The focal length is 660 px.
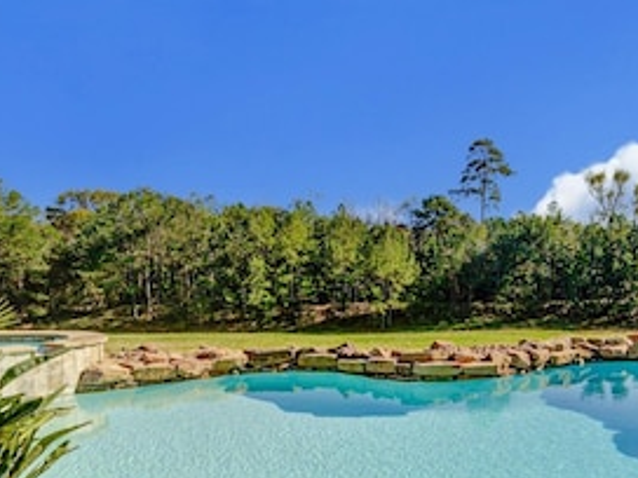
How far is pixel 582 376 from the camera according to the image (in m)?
10.8

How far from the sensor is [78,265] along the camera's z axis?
30445mm

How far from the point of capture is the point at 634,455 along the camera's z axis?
5.81 m

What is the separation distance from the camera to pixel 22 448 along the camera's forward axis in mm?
4150

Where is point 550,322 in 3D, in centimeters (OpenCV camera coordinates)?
(854, 307, 2315)

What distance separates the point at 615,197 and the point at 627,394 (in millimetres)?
25161

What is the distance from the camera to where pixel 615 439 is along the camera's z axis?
649 cm

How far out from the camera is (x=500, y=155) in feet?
121

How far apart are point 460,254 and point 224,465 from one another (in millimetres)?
19654

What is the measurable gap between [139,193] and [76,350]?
19.6 m

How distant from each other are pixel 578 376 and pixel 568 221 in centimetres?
1663

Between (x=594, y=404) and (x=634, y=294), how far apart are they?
622 inches

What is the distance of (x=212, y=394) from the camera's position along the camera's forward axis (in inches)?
428

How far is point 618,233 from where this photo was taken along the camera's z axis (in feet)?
76.4

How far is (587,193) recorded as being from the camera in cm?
3232

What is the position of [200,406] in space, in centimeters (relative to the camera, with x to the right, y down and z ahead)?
(-157, 241, 986)

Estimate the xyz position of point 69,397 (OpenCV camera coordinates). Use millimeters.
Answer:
(-3613, 2456, 11036)

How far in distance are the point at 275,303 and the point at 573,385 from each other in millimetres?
17339
